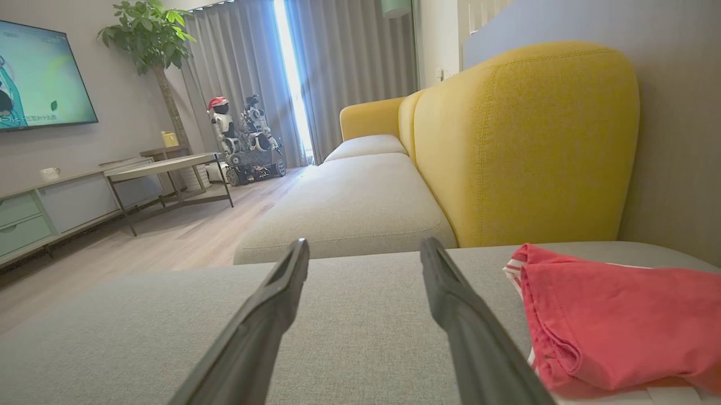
distance camera the low table at (163, 169)
A: 53 cm B: 358 cm C: 190 cm D: 101 cm
C
What is the depth value of the garment at (614, 315)?
A: 45 cm B: 20 cm C: 66 cm D: 30 cm
B
For this image, determine the depth of the spot at pixel (216, 252).
A: 76 cm B: 38 cm C: 19 cm D: 150 cm
D
camera to the spot at pixel (650, 184) distance pls
A: 48 cm B: 17 cm C: 80 cm D: 28 cm
A
